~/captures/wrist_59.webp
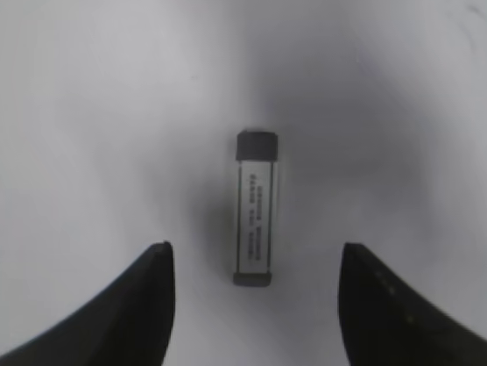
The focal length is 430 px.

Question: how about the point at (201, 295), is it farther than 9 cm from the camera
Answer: yep

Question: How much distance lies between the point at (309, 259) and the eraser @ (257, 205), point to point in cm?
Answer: around 3.7 cm

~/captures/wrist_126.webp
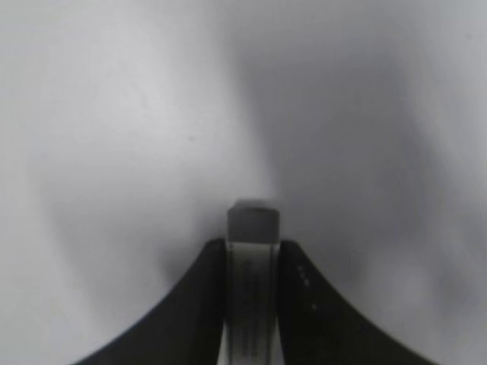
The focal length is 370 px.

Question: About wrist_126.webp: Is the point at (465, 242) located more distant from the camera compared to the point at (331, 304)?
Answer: yep

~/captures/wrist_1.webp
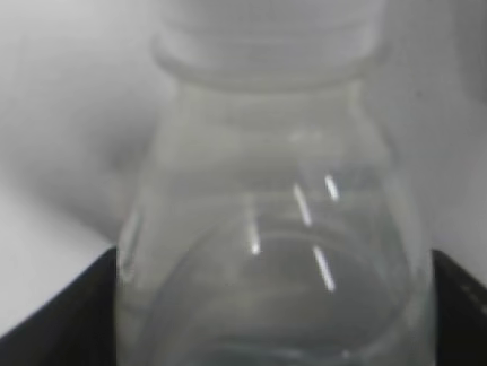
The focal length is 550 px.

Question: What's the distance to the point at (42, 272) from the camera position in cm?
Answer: around 14.2 cm

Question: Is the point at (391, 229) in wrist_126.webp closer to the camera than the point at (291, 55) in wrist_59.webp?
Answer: yep

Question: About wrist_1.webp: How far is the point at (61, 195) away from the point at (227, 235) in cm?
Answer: around 3.9 cm

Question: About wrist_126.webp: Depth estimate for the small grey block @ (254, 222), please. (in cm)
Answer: around 10.9 cm

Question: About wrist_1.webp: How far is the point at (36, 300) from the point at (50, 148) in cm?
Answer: around 4.7 cm

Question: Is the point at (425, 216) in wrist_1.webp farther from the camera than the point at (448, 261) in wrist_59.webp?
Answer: nope

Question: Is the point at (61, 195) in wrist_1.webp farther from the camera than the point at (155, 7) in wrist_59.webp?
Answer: nope

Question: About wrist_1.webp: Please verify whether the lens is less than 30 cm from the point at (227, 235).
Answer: yep

